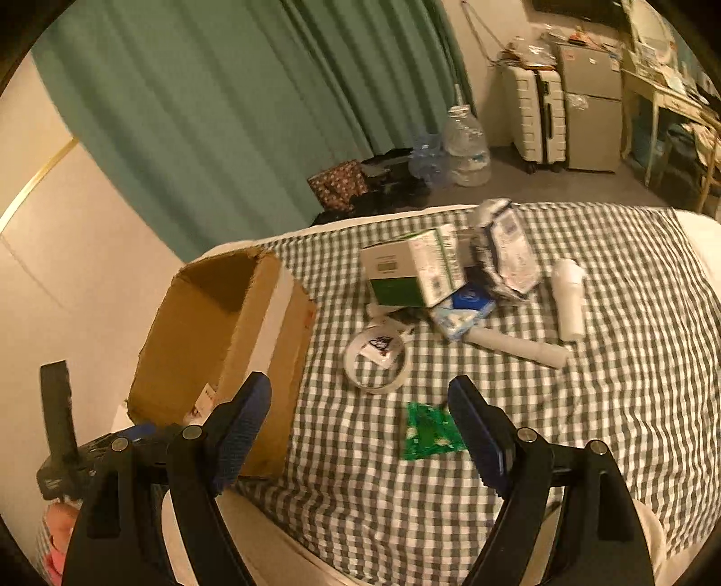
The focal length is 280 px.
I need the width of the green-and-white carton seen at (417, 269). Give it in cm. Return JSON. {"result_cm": 8}
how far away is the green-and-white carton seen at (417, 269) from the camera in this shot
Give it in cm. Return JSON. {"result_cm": 27}
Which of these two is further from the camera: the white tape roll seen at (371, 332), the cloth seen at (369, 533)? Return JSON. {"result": "white tape roll"}
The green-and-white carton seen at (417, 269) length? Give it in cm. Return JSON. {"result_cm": 11}
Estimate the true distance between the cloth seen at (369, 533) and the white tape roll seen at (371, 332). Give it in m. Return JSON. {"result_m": 0.25}
